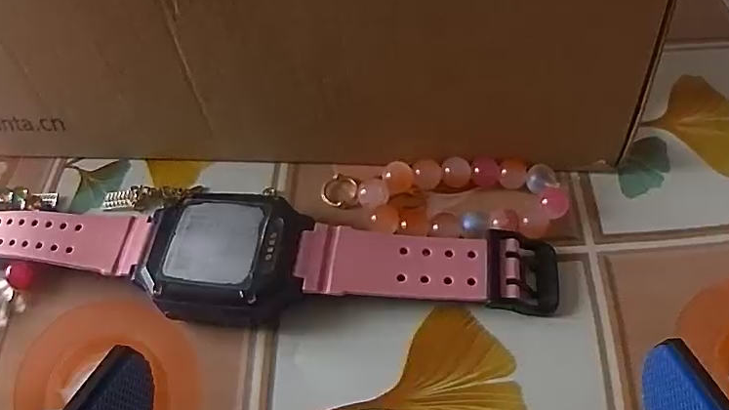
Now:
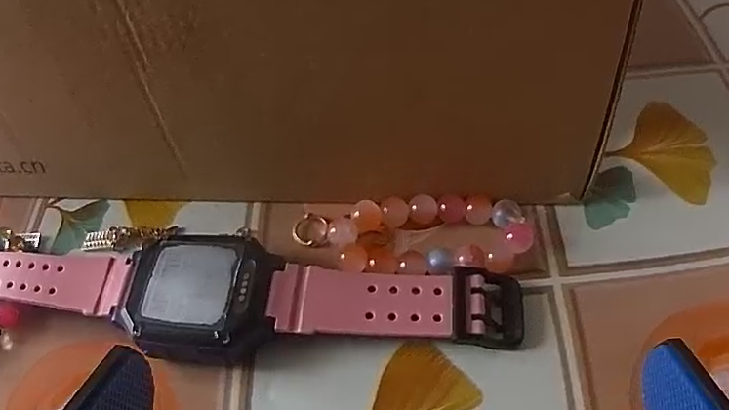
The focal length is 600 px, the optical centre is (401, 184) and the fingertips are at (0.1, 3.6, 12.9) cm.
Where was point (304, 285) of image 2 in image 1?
[334, 245]
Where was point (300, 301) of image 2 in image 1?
[329, 261]
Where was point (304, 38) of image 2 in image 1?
out of view
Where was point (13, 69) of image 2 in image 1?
[37, 20]
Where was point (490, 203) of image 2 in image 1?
[525, 168]
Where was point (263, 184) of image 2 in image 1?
[291, 144]
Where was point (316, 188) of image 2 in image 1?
[346, 150]
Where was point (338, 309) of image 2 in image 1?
[368, 271]
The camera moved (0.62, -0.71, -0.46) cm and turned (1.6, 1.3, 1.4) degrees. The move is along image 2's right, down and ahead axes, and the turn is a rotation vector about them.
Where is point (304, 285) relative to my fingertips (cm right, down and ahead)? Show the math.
Same point in image 1: (334, 245)
Lens distortion: small
Corrected for the turn = (334, 245) rotated by (-1.6, -1.3, -1.4) degrees = (322, 264)
Disparity in y = 264 − 285 = -21 px
Pixels from centre = 264 − 184 = 80 px
Depth = (focal length × move down − pixels from centre × move ahead) / disparity = (600 × (-0.71) − 80 × (-0.46)) / (-21) = (-426 − (-36.8)) / (-21) = -389.2 / (-21) = 18.5 cm
Right of the camera = (x − centre x) × depth / focal length = (304 − 401) × 18.5 / 600 = -3.0 cm
Down from the camera = (y − centre y) × depth / focal length = (285 − 184) × 18.5 / 600 = 3.1 cm
From the fingertips = (right, down, depth) − fingertips = (-3.0, 3.1, 18.5) − (0.1, 3.6, 12.9) = (-3.1, -0.5, 5.6) cm
Would closing now pinch that exact spot? no
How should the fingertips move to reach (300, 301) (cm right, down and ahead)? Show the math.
Same point in image 1: (329, 261)
Lens distortion: too large to triangulate
Estimated depth ≈ 17.5 cm
Right of the camera = (x − centre x) × depth / focal length = (300 − 401) × 17.5 / 600 = -2.9 cm
Down from the camera = (y − centre y) × depth / focal length = (301 − 184) × 17.5 / 600 = 3.4 cm
From the fingertips = (right, down, depth) − fingertips = (-2.9, 3.4, 17.5) − (0.1, 3.6, 12.9) = (-3.0, -0.2, 4.6) cm
Would closing now pinch that exact spot? no
